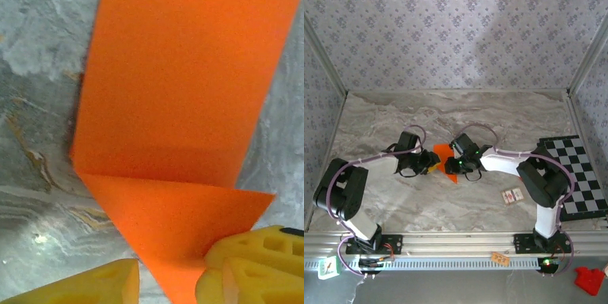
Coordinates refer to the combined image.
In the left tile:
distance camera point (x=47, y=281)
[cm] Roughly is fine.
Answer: That's 11 centimeters.
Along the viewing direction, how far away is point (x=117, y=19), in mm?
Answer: 90 millimeters.
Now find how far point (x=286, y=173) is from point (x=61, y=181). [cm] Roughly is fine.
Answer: Just about 17 centimeters.
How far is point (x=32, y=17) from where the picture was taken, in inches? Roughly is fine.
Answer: 3 inches.
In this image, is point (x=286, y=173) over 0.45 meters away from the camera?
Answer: Nope.
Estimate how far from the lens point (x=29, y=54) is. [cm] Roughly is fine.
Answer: Estimated at 8 centimeters.
